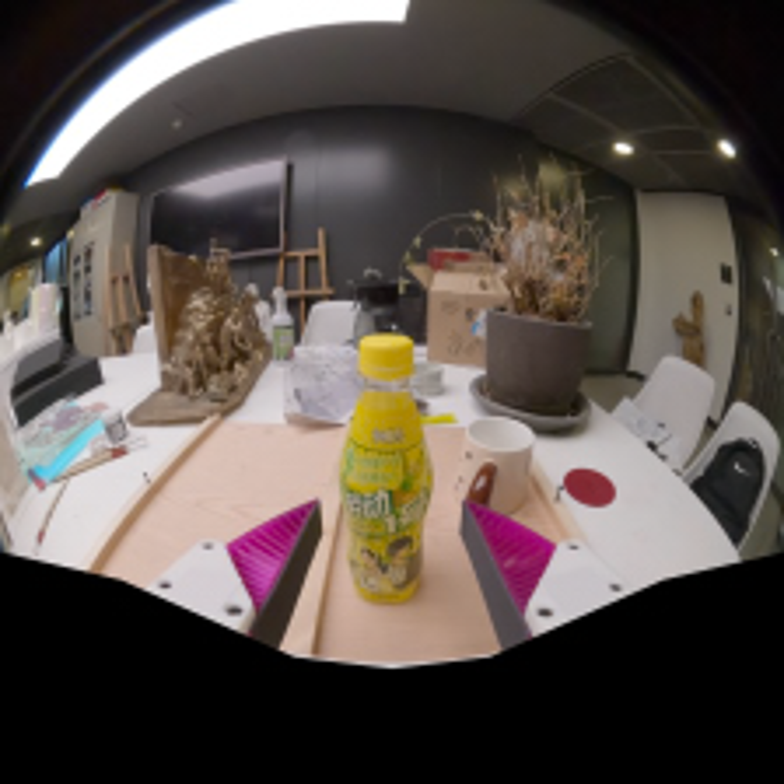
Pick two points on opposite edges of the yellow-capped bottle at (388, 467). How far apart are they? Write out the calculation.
Actual span ≈ 5.6 cm
Edges: (341, 467), (432, 467)
Apparent span = 432 − 341 = 91 px
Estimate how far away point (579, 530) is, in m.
0.272
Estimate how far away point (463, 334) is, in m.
0.860
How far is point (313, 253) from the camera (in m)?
2.252
